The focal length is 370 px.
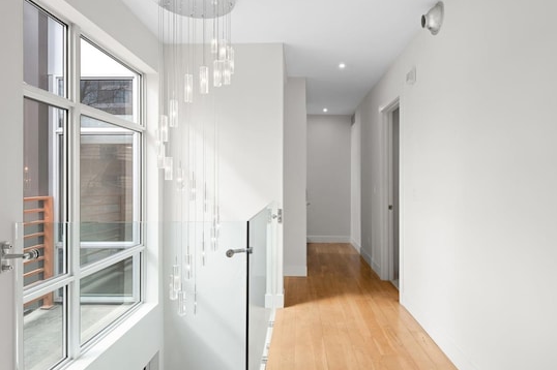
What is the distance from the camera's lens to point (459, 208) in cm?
241

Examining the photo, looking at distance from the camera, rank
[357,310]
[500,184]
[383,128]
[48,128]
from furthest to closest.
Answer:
[383,128]
[357,310]
[48,128]
[500,184]

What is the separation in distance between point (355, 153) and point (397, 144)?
2097 millimetres

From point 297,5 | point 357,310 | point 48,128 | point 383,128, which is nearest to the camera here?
point 48,128

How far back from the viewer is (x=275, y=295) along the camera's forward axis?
11.7 feet

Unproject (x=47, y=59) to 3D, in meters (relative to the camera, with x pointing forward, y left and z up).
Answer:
(2.29, 1.39, 0.76)

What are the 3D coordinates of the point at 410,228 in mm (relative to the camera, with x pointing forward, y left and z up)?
(3500, -1289, -429)

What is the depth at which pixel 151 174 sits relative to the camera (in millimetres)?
3578

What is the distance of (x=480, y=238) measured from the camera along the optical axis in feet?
6.97

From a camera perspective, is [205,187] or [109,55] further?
[205,187]

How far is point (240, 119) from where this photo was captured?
12.3ft

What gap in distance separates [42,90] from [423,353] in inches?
119

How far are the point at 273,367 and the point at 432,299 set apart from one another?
4.47 ft

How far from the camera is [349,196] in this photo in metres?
7.37

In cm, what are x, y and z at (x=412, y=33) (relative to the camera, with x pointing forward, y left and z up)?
(328, -123, 138)

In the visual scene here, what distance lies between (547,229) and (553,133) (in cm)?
42

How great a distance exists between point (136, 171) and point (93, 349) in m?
1.66

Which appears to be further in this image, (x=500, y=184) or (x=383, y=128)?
(x=383, y=128)

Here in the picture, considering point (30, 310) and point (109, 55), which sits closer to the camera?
point (30, 310)

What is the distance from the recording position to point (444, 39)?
8.70 ft

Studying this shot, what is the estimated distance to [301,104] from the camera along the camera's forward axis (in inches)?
193

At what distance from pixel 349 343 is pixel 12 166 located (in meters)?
2.47

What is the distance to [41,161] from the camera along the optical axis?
88.1 inches
